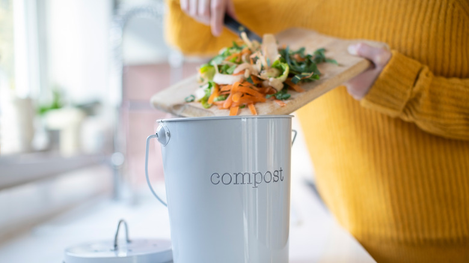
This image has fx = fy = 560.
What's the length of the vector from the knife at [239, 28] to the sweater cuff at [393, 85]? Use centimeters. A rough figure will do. 26 centimeters
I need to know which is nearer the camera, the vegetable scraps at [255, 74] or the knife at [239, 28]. The vegetable scraps
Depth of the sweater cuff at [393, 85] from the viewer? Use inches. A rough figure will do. 30 inches
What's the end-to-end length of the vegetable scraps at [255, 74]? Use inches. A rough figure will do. 8 inches
